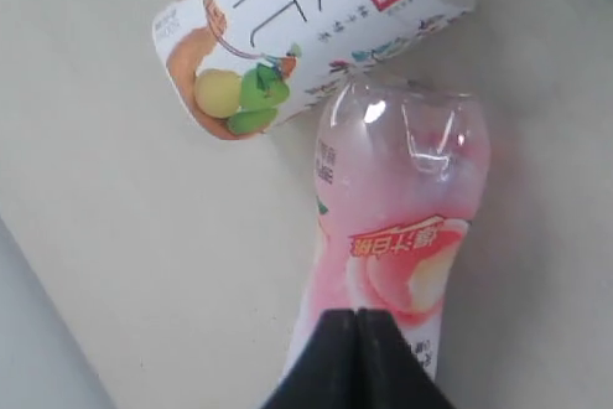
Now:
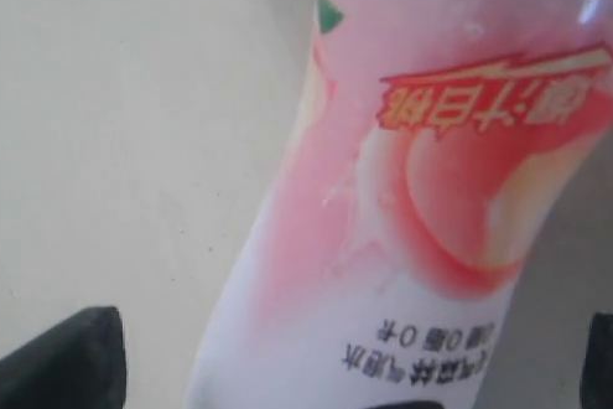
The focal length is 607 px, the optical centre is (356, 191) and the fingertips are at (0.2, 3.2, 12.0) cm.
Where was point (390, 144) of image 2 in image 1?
[358, 263]
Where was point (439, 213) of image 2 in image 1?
[385, 290]
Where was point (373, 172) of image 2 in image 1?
[353, 275]
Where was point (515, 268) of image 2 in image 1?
[433, 311]
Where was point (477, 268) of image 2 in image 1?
[409, 313]
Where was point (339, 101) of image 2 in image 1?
[333, 244]
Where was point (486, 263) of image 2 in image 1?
[414, 310]
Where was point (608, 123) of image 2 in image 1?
[457, 241]
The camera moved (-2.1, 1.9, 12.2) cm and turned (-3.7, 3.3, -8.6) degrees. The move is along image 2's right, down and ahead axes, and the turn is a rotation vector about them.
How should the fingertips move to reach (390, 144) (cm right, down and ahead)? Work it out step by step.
Match in image 1: (358, 263)
Lens distortion: small
With the camera's turn undone = (358, 263) rotated by (3.7, -3.3, 8.6) degrees = (315, 221)
Shift in y = 221 − 144 = 77 px
Pixels from centre = 221 − 191 = 30 px
Depth = (focal length × move down − pixels from centre × move ahead) ÷ shift = (607 × 1.9 − 30 × 12.2) ÷ 77 = (1153.3 − 366) ÷ 77 = 787.3 ÷ 77 = 10.2 cm
Right of the camera = (x − centre x) × depth ÷ focal length = (390 − 356) × 10.2 ÷ 607 = 0.6 cm
Down from the camera = (y − centre y) × depth ÷ focal length = (144 − 191) × 10.2 ÷ 607 = -0.8 cm
Offset = (right, down, depth) − fingertips = (0.6, -0.8, 10.2) − (0.2, 3.2, 12.0) = (0.4, -4.0, -1.8) cm
If I closed now, would that point be between the fingertips? no
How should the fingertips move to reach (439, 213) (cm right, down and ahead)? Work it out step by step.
Match in image 1: (385, 290)
Lens distortion: small
With the camera's turn undone = (385, 290) rotated by (3.7, -3.3, 8.6) degrees = (338, 251)
Shift in x = 338 − 439 = -101 px
Pixels from centre = 338 − 356 = -18 px
Depth = (focal length × move right − pixels from centre × move ahead) ÷ shift = (607 × (-2.1) − (-18) × 12.2) ÷ (-101) = (-1274.7 − (-219.6)) ÷ (-101) = -1055.1 ÷ (-101) = 10.4 cm
Right of the camera = (x − centre x) × depth ÷ focal length = (439 − 356) × 10.4 ÷ 607 = 1.4 cm
Down from the camera = (y − centre y) × depth ÷ focal length = (213 − 191) × 10.4 ÷ 607 = 0.4 cm
Offset = (right, down, depth) − fingertips = (1.4, 0.4, 10.4) − (0.2, 3.2, 12.0) = (1.2, -2.8, -1.6) cm
If I closed now, would that point be between the fingertips? no
